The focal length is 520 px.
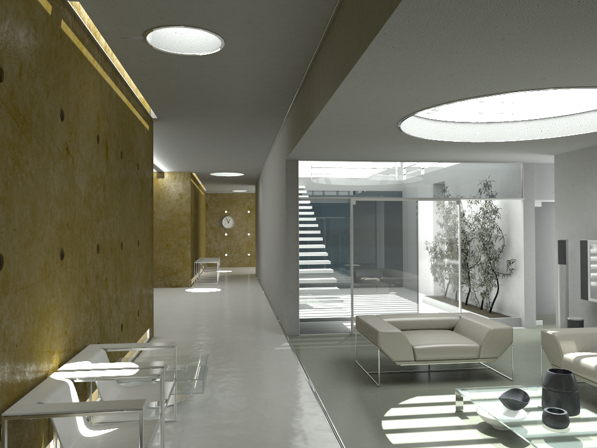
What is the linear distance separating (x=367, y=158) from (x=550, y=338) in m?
3.73

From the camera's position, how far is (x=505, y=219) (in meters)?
9.00

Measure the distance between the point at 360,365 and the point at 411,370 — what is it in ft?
1.99

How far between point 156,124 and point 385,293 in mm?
4489

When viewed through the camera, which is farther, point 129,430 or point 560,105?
point 560,105

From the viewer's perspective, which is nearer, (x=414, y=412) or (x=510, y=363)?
(x=414, y=412)

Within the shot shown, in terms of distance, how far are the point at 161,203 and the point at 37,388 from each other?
11928 mm

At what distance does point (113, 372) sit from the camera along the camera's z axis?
11.3ft

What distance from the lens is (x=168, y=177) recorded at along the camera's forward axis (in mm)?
14744

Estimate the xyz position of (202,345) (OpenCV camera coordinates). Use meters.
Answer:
(-1.36, 1.71, 7.26)

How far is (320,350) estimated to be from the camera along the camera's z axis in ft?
22.7

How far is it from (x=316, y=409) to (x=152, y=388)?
1.48m

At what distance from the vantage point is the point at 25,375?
3.06 metres

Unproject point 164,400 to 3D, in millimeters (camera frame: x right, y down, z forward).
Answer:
(-938, 1231, 3610)

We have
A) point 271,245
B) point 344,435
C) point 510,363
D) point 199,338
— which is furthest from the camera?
point 271,245

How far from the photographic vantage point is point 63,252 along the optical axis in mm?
3768

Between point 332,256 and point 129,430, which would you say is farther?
point 332,256

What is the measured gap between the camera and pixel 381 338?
5301 millimetres

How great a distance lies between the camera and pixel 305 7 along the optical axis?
3932 mm

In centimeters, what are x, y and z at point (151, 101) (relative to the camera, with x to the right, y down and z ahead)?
(-192, -160, 676)

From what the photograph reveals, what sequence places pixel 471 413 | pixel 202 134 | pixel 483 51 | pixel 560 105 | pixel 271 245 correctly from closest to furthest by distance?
1. pixel 483 51
2. pixel 471 413
3. pixel 560 105
4. pixel 202 134
5. pixel 271 245

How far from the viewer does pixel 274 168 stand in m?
10.1

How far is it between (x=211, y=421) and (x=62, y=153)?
8.08 ft
